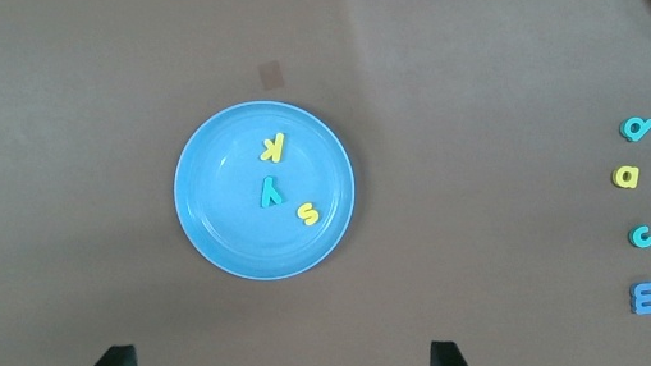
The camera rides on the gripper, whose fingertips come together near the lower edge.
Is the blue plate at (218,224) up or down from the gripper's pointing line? down
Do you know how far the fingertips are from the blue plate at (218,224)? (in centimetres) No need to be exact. approx. 41 centimetres
